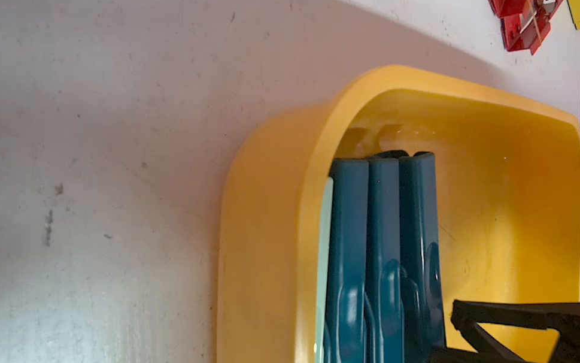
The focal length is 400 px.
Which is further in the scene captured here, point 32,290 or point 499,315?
point 499,315

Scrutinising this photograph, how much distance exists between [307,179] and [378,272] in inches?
3.90

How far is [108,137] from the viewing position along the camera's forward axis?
0.147 m

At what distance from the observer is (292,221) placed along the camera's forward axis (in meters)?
0.111

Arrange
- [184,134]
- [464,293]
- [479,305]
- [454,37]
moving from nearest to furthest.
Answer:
1. [184,134]
2. [479,305]
3. [454,37]
4. [464,293]

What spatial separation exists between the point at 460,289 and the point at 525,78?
243 mm

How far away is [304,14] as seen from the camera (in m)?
0.197

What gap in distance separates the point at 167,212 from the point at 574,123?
0.311m

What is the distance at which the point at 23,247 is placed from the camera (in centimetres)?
13.5

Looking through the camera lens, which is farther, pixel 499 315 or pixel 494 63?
pixel 494 63

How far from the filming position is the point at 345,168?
6.77 inches

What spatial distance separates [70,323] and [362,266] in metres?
0.108

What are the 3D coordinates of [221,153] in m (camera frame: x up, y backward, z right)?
(0.011, -0.173, -0.026)

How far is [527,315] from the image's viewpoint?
214 mm

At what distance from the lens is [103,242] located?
0.485 ft

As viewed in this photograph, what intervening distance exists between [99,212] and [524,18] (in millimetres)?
377

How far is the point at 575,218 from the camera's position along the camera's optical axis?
0.328 metres

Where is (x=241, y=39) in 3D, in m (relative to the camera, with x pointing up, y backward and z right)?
(0.057, -0.175, -0.019)

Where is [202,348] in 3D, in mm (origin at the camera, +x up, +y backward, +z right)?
(-63, -173, -33)

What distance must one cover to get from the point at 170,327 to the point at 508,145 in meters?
0.318

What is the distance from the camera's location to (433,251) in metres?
0.212

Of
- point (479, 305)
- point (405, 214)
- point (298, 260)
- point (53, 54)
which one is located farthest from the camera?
point (479, 305)
